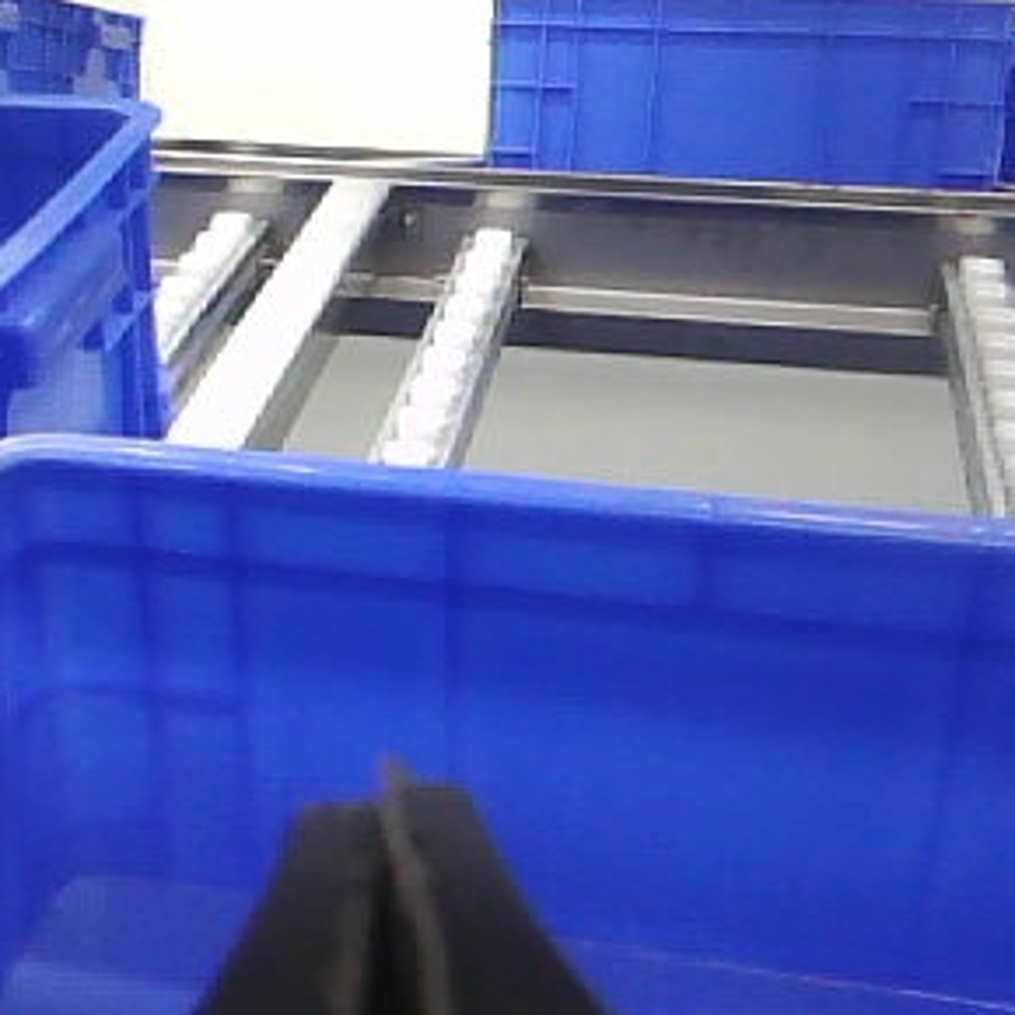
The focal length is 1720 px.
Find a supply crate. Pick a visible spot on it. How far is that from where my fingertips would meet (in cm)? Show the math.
Where the fingertips would meet: pixel (394, 926), depth ≈ 11.7 cm
Supply crate: pixel (614, 82), depth ≈ 147.0 cm
Ahead = object depth - fingertip depth = 147.0 - 11.7 = 135.3 cm
Right of the fingertips ≈ 22.2 cm
Down from the fingertips ≈ -34.8 cm
Total distance = √(ahead² + right² + down²) = √(135.3² + 22.2² + (-34.8)²) = 141.5 cm
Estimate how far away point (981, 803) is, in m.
0.481
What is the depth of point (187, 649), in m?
0.515
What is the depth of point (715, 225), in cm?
111.2
